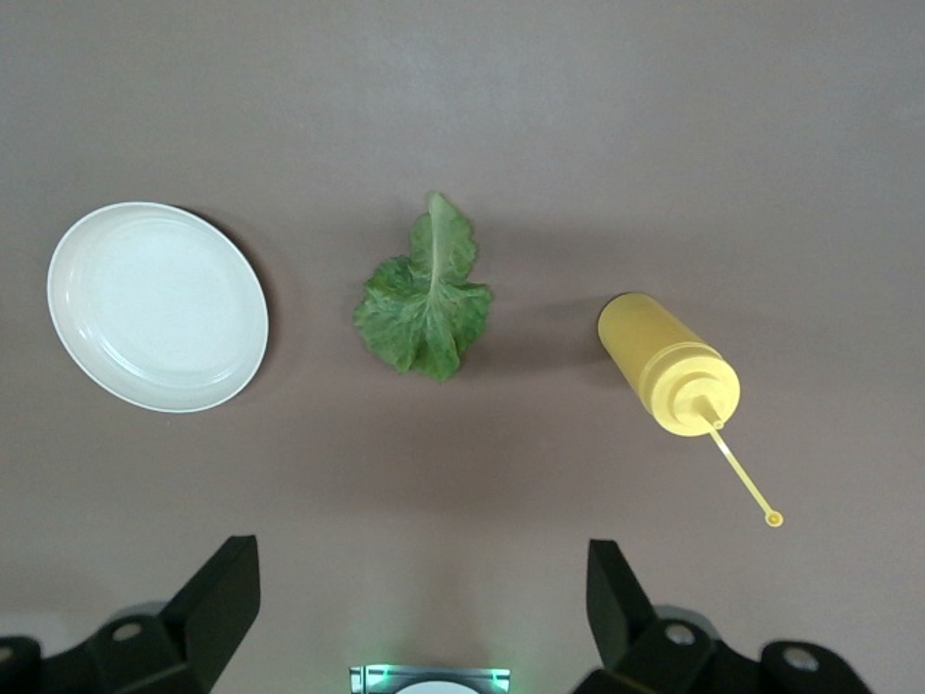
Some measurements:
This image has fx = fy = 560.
Which way in the onboard image, up or down, gets the tool pointing at the leaf? Answer in a sentence.
It's up.

Report the distance the leaf lies ahead of the fingertips along the gripper's heading. (Unit: centimeters) Answer in a sentence.
I'd say 36.3cm.

how far sideways is the leaf from the tool tip
(Unit: centimeters) Tell me briefly.
Should be 2.8cm to the left.

